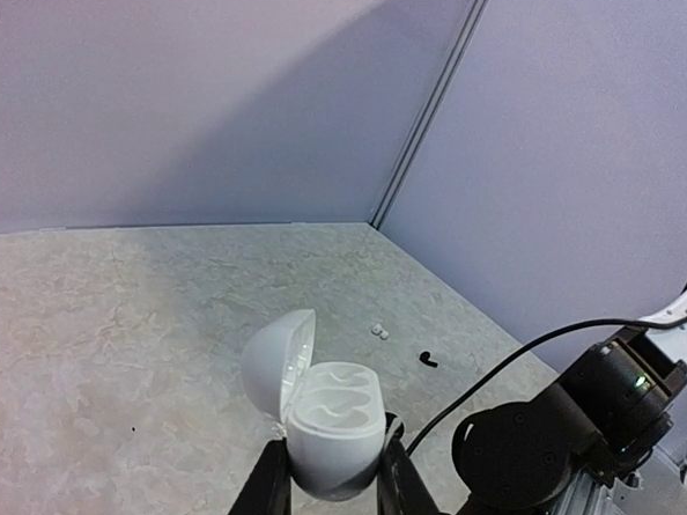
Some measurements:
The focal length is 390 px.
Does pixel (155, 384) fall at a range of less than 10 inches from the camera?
no
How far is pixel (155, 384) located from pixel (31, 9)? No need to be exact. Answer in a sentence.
From pixel (155, 384) to pixel (31, 9) it is 18 inches.
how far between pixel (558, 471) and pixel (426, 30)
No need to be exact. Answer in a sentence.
Measured point to point, pixel (558, 471) and pixel (426, 30) are 35 inches apart.
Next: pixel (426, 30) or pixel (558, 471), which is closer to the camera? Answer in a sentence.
Between pixel (426, 30) and pixel (558, 471), the one that comes first in depth is pixel (558, 471).
